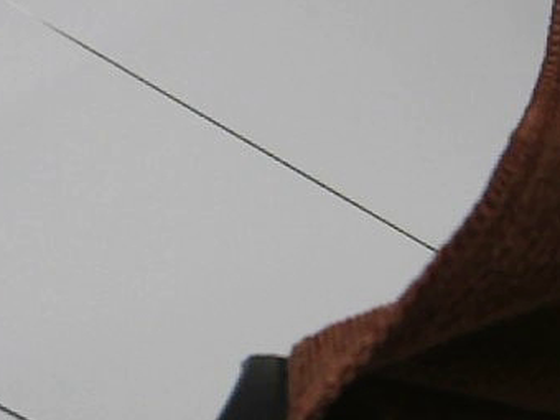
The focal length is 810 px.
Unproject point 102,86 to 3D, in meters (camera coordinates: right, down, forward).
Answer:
(-0.186, -0.130, 0.855)

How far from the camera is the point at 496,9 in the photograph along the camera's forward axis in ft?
3.132

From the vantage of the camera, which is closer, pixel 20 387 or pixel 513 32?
pixel 20 387

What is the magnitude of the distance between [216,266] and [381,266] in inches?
7.37

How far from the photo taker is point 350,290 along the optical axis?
901mm

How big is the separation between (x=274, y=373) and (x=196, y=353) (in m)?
0.760

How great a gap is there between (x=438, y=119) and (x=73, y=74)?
40.9 centimetres

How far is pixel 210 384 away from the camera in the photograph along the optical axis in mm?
855

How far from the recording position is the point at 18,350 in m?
0.812

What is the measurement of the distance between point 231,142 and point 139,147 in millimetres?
99

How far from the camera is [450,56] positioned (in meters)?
0.941

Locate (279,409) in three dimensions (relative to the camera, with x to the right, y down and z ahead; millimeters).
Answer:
(0, 24, 99)

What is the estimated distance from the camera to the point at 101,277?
0.836m

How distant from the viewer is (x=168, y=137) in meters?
0.865

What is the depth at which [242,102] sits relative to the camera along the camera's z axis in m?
0.888

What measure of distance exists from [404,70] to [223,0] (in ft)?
0.720

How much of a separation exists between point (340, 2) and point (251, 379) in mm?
855

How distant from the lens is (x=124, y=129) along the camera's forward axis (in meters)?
0.855

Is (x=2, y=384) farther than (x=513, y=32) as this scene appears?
No

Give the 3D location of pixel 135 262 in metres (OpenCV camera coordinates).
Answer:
(-0.149, 0.055, 0.845)
